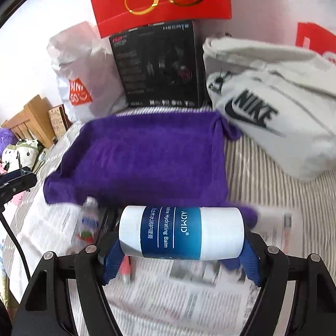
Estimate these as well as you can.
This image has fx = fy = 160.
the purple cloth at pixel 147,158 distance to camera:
291 millimetres.
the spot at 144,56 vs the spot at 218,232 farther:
The spot at 144,56.
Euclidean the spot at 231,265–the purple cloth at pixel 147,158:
222 millimetres.
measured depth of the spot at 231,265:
135 millimetres.
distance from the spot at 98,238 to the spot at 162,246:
170 millimetres.
